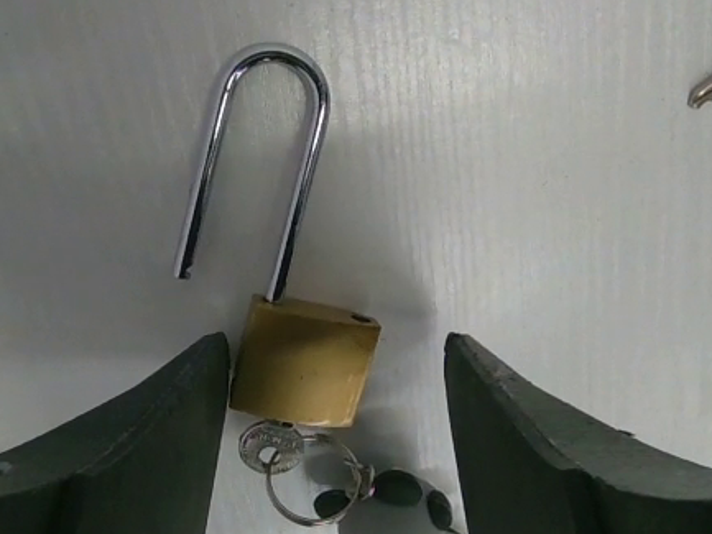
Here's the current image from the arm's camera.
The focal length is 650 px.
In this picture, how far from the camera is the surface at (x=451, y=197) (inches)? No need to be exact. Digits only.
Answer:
6
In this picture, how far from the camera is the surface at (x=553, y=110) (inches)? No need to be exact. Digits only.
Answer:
6
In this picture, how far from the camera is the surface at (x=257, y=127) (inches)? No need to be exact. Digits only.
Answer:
5
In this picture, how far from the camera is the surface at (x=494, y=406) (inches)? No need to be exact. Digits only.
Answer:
4
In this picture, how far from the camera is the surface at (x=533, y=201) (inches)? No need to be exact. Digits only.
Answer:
6
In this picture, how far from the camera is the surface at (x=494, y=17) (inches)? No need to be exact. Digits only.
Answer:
5
